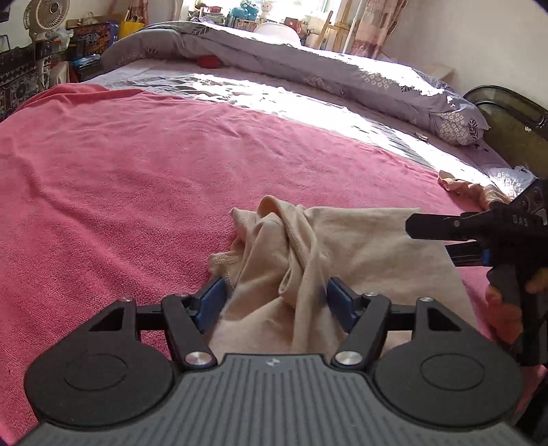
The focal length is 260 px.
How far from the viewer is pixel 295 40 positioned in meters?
1.46

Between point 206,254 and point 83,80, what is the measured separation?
6.035 ft

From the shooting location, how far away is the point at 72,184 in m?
0.19

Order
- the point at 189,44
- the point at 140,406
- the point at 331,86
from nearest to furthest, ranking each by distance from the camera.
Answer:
the point at 140,406, the point at 189,44, the point at 331,86

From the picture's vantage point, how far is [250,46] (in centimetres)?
83.1

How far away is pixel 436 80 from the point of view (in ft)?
3.83

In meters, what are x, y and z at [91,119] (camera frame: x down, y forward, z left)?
(-0.165, 0.305, 0.292)

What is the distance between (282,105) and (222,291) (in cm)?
58.0

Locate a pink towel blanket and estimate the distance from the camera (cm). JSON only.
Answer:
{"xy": [137, 178], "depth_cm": 22.2}

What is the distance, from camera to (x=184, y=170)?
0.839 feet

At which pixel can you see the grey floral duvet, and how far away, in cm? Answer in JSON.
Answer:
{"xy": [342, 72], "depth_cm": 90.2}

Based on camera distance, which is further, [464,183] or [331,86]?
[331,86]

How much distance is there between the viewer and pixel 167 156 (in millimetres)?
270

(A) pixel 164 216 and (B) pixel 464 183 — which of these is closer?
(A) pixel 164 216

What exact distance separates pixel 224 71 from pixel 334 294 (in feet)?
3.06

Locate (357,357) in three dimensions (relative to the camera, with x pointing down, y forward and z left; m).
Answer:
(0.036, 0.060, -0.022)

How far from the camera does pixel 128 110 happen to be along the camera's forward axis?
0.36 meters

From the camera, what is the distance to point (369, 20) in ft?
5.25

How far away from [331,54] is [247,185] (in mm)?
1009

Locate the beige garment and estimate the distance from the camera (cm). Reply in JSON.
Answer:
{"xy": [342, 247], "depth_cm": 17.0}
